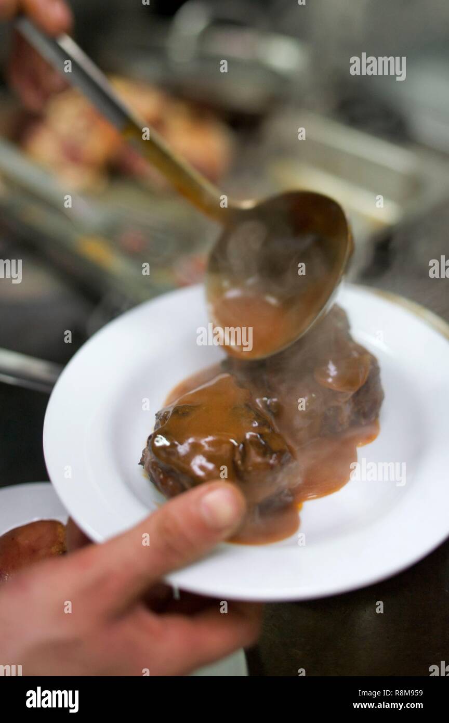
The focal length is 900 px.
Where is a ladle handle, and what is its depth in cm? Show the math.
Pixel: (123, 117)
Edges: (21, 16), (226, 220)
Size in the image = sqrt((226 - 21)^2 + (220 - 16)^2) = 289 px
True size: about 16.4 cm
Depth = focal length * true size / size in the image = 900 * 16.4 / 289 = 51.1 cm
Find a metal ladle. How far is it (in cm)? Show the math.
Pixel: (255, 234)
Edges: (24, 17), (321, 312)
Size in the image = sqrt((321 - 24)^2 + (312 - 17)^2) = 419 px
True size: about 24.4 cm
Depth = focal length * true size / size in the image = 900 * 24.4 / 419 = 52.4 cm
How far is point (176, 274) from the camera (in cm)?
70.2
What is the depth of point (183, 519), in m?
0.385
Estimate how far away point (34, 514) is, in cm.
46.9
